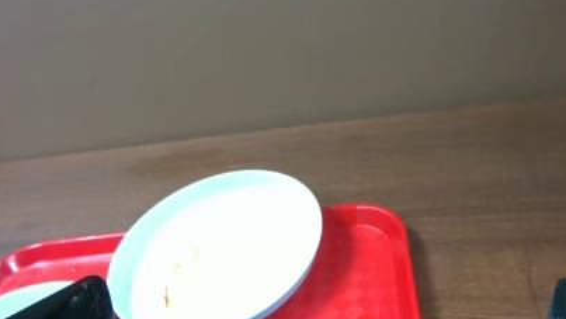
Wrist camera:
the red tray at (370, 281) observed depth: 14 in
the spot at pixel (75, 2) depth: 25 in
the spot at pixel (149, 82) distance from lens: 27 in
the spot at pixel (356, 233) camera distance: 16 in
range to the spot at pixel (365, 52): 23 in
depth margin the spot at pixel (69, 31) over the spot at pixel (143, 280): 10 in
